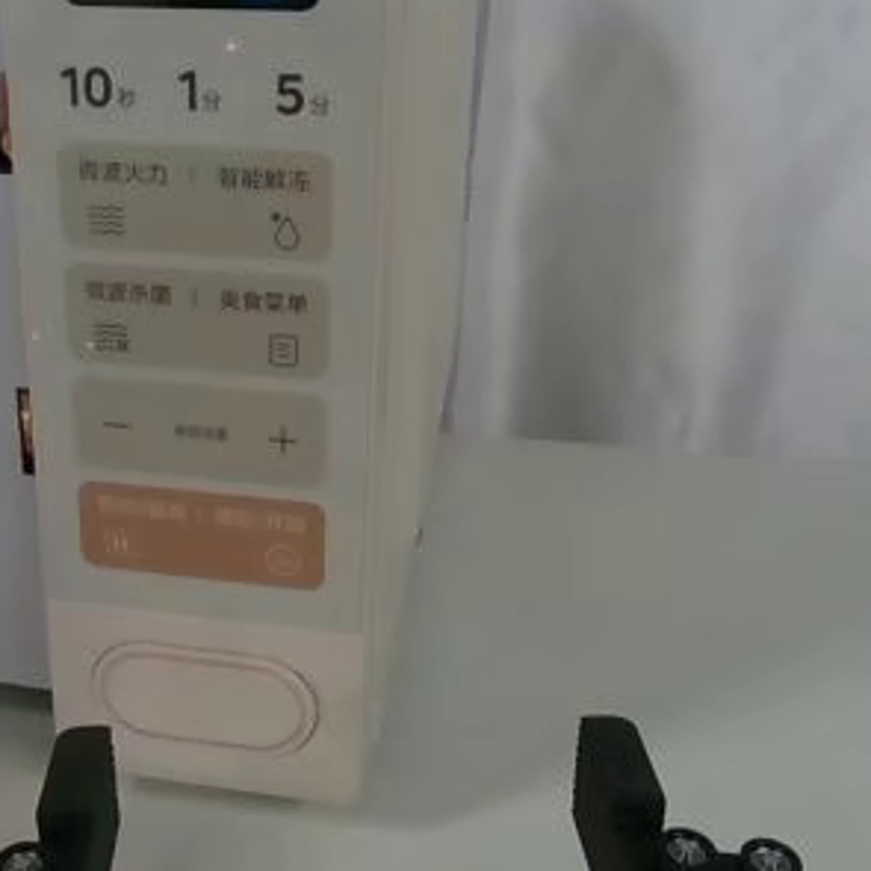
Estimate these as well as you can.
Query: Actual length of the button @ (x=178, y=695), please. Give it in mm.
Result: 57 millimetres
